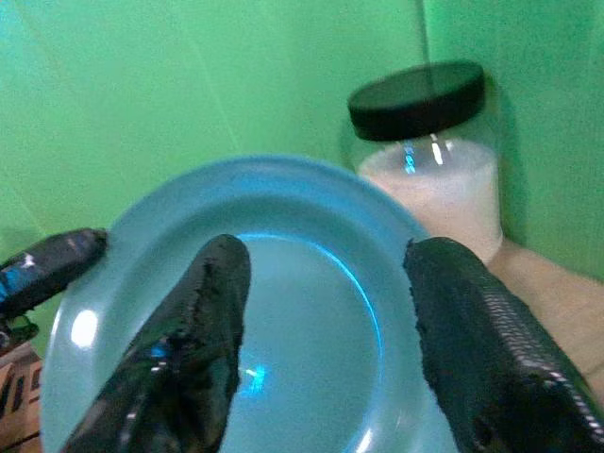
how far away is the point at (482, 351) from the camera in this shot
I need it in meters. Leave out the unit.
0.063
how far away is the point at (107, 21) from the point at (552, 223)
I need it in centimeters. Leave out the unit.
38.8
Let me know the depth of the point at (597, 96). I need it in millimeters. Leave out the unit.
229
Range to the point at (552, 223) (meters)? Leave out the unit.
0.305
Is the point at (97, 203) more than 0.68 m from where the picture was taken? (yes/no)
no
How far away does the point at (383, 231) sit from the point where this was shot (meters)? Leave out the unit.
0.195
